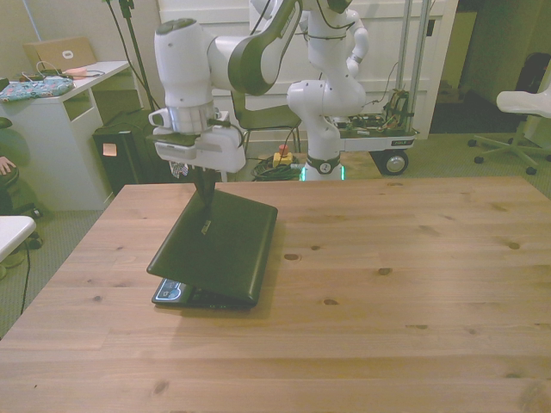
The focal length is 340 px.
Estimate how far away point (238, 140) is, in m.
0.616
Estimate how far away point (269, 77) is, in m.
0.592
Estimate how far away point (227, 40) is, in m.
0.595
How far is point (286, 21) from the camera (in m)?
0.624
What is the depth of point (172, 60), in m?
0.547
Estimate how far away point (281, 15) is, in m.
0.614
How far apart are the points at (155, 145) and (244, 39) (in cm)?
27.7
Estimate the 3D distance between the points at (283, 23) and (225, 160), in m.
0.270
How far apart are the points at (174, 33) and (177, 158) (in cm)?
23.8
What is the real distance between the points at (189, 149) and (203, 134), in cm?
5.3
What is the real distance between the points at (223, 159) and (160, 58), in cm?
19.6
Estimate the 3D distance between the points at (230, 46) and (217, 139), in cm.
16.0
